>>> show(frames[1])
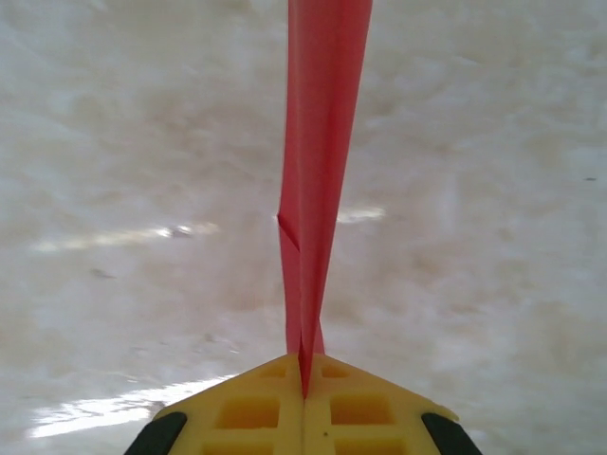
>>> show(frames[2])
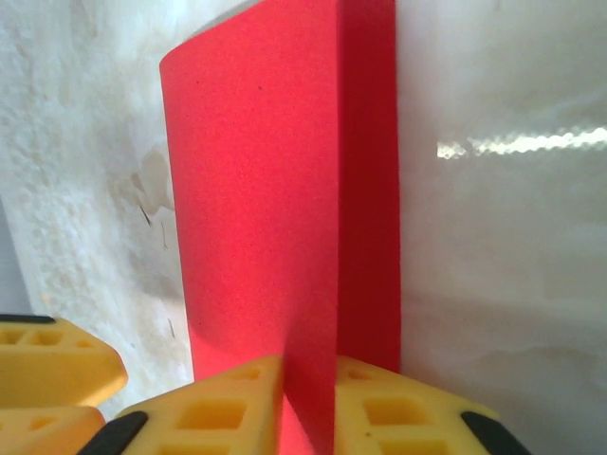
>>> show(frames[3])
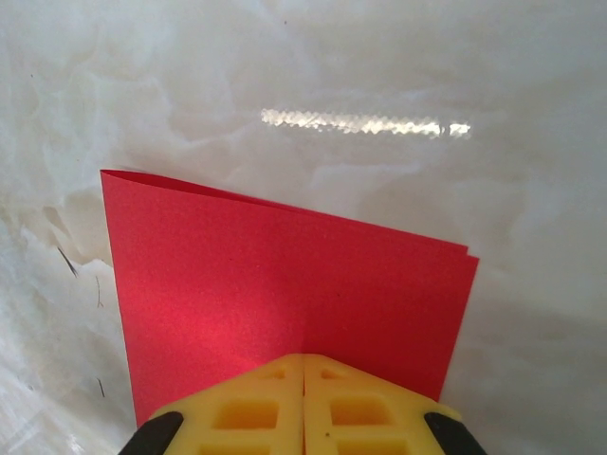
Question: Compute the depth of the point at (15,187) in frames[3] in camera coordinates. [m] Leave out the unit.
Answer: 0.133

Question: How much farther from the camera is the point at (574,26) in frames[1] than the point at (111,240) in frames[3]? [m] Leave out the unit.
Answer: 0.167

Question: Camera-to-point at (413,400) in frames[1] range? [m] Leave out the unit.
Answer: 0.067

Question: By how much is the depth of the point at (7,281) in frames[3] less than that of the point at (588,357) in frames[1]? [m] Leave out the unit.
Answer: 0.133

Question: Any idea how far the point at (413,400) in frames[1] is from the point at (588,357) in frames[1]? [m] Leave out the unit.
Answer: 0.318

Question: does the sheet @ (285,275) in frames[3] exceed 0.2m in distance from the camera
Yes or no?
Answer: no

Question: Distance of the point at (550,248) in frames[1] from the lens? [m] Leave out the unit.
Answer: 0.285

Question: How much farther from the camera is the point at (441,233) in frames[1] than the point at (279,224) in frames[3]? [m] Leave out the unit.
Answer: 0.185

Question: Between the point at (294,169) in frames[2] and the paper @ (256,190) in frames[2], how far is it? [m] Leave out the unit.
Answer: 0.017

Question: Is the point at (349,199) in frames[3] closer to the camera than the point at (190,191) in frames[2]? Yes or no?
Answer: yes

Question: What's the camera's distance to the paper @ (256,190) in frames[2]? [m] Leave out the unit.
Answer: 0.096

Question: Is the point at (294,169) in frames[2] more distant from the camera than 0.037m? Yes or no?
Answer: yes

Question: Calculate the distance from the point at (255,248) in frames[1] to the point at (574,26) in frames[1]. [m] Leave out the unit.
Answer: 0.292

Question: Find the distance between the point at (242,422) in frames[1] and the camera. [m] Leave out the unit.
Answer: 0.072

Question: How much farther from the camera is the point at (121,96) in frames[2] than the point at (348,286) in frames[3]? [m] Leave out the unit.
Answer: 0.083

